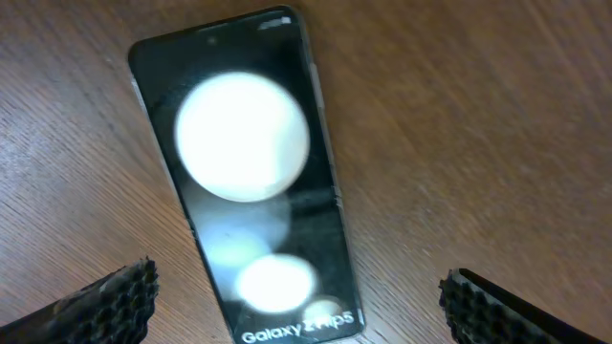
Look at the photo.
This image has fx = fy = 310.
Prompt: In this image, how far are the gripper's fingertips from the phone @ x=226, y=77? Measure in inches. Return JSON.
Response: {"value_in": 3.4}

